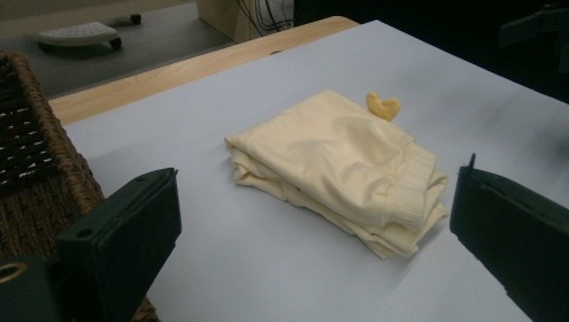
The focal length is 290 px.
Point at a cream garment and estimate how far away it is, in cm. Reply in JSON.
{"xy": [334, 160], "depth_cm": 28.3}
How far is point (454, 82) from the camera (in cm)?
47.5
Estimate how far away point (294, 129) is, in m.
0.32
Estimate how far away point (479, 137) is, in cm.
38.1
